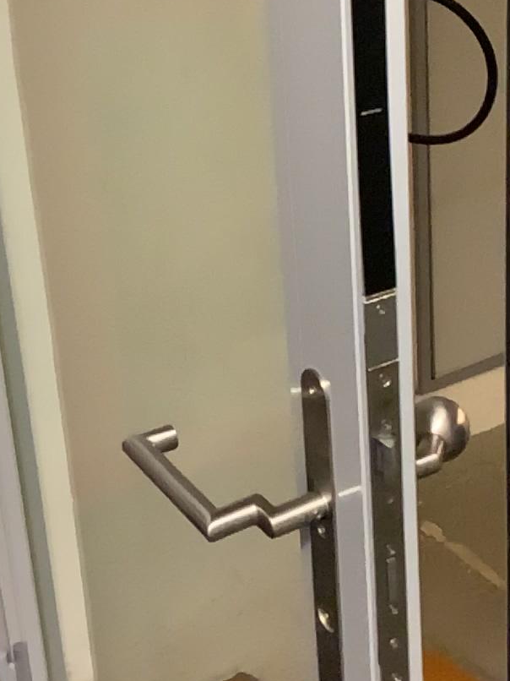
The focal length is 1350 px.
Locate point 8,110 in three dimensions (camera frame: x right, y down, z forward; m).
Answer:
(-0.31, -0.29, 1.70)

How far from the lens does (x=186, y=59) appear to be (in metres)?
1.93

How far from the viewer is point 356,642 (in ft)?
3.21

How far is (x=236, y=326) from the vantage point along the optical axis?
217 centimetres

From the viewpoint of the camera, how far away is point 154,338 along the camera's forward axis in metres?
2.05

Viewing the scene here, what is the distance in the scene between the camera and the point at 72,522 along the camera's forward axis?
2.09 metres

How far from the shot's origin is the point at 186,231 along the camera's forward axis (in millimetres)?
2029

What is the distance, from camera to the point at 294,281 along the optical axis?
35.2 inches

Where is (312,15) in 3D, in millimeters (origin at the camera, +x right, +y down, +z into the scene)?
(34, -192, 784)

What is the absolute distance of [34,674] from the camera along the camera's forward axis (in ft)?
6.55

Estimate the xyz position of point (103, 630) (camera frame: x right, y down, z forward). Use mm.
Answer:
(-241, 457, 2195)

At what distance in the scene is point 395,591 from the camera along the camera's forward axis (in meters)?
0.95
